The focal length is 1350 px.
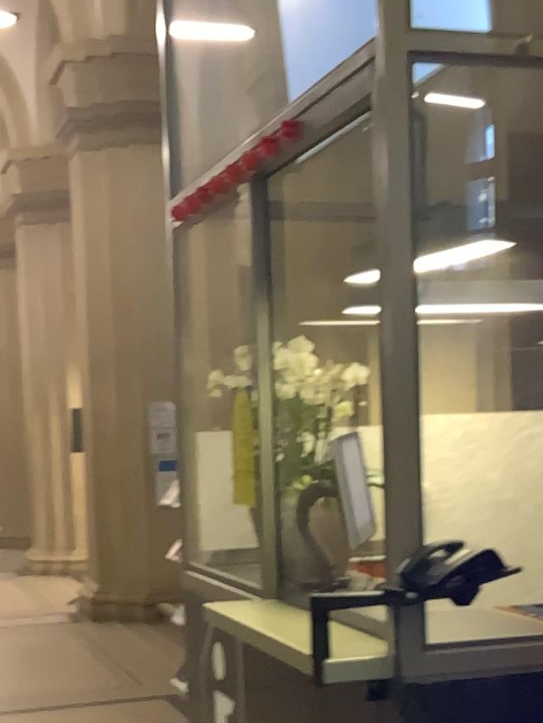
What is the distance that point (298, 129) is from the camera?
393 centimetres

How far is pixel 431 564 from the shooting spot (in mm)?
3255

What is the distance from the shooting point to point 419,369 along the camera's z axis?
10.9 feet

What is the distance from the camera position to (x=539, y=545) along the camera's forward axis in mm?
3416

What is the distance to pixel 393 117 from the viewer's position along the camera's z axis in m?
3.38

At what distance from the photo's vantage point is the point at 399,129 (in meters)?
3.38
